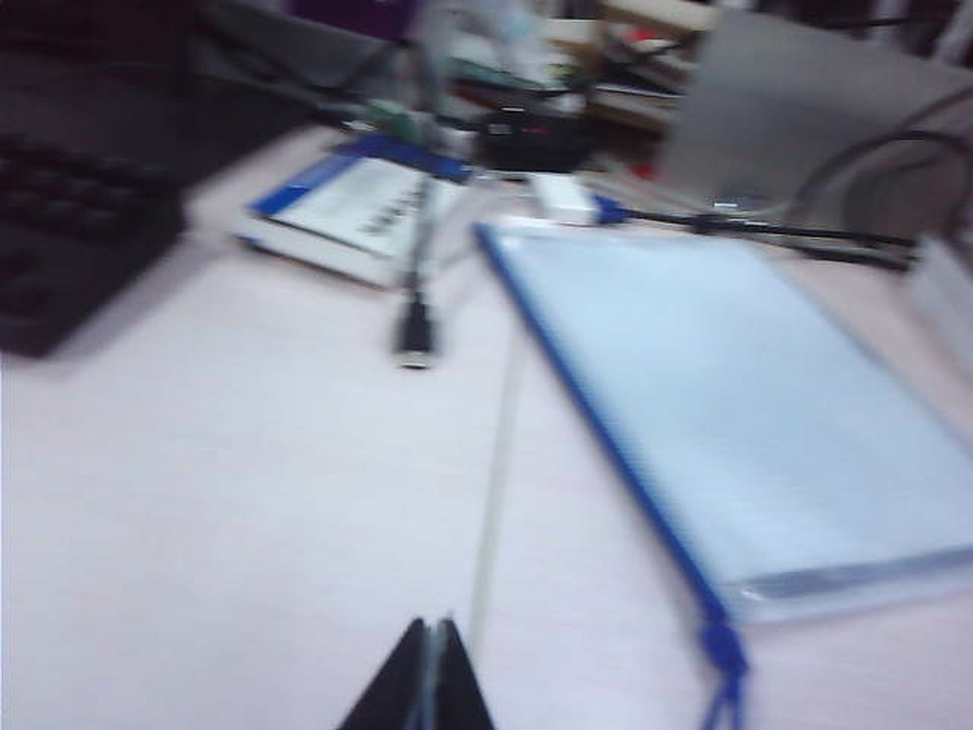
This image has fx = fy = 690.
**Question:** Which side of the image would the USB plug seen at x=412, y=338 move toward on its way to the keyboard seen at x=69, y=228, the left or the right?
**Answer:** left

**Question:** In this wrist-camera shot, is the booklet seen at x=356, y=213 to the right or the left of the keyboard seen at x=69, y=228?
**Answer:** right

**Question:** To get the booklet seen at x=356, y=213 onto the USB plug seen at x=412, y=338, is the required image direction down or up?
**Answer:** down

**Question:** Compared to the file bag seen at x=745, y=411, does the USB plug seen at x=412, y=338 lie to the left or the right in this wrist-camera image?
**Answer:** left

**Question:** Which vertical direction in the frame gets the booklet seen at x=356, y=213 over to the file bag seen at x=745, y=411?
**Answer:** down

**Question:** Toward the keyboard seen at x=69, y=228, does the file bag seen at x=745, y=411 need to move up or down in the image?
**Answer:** up

